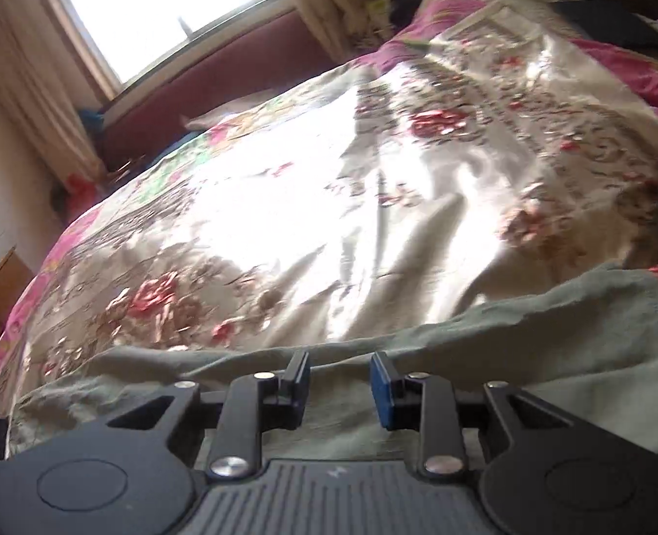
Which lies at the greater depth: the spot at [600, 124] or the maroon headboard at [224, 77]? The maroon headboard at [224, 77].
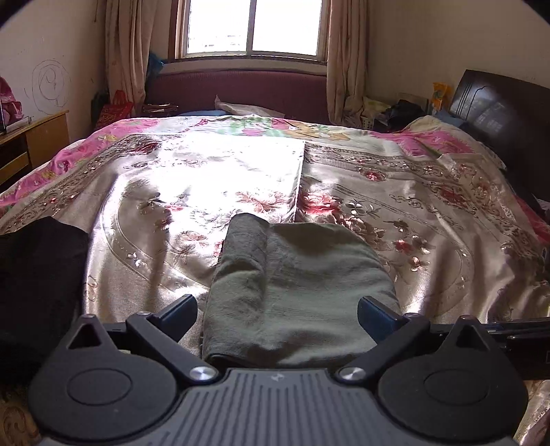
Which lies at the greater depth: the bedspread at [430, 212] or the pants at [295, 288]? The bedspread.
